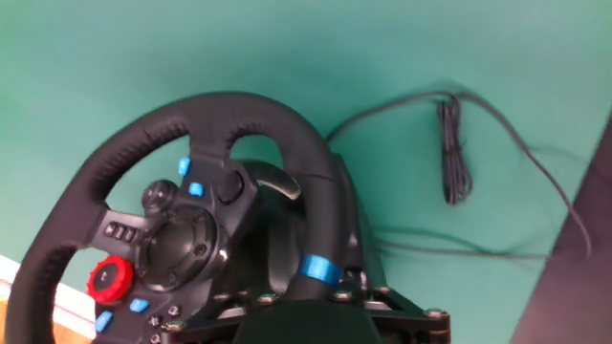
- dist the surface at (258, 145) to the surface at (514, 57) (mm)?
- 267 mm
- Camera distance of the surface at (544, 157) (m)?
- 0.433 m
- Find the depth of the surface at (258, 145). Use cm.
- 45.8 cm
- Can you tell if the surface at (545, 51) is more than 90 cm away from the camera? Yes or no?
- No
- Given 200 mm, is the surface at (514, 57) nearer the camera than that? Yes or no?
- No
